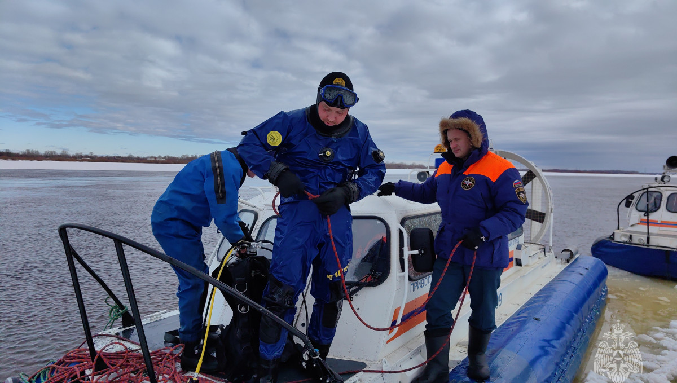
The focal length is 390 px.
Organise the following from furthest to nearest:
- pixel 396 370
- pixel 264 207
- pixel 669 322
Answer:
1. pixel 669 322
2. pixel 264 207
3. pixel 396 370

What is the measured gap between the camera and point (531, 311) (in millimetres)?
3611

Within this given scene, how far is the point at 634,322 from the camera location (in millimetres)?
6039

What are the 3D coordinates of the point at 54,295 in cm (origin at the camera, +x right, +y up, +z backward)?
(-452, -166, -623)

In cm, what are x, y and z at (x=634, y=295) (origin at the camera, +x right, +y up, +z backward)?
(565, -198, -747)

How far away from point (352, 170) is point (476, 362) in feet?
4.76

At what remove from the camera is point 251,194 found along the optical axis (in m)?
16.6

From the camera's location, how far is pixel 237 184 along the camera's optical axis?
2164 millimetres

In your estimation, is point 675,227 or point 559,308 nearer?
point 559,308

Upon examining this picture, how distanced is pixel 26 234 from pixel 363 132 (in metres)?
11.2

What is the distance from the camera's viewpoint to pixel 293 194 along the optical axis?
1862mm

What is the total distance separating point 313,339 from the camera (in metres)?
2.17

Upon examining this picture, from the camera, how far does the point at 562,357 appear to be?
127 inches

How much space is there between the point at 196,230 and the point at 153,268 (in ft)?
20.9

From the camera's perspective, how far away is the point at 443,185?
8.25ft

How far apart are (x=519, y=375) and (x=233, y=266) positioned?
80.4 inches

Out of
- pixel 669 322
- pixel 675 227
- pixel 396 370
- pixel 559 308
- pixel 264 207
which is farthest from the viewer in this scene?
pixel 675 227

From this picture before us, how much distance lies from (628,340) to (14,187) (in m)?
29.5

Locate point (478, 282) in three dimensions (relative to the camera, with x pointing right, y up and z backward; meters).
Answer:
(0.84, -0.55, -2.35)

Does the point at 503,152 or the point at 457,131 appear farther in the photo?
the point at 503,152

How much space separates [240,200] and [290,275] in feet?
5.00

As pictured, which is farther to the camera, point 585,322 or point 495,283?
point 585,322

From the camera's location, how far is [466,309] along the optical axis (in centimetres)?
321
